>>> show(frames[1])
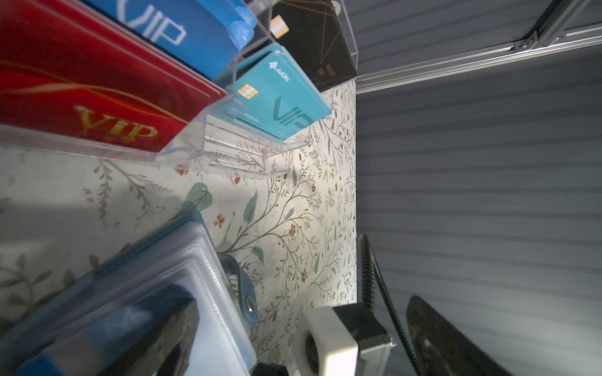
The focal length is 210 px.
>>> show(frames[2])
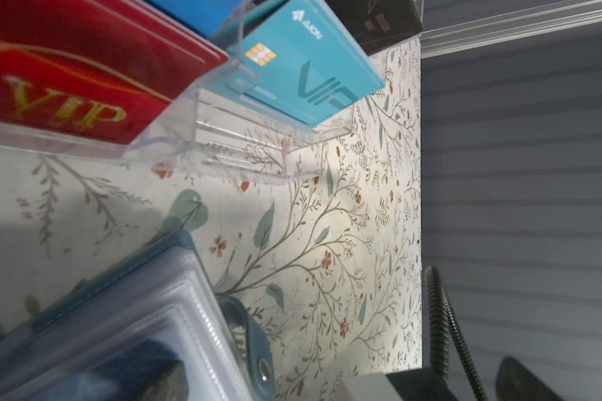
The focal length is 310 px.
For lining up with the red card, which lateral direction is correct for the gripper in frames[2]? left
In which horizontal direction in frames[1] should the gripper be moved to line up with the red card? left
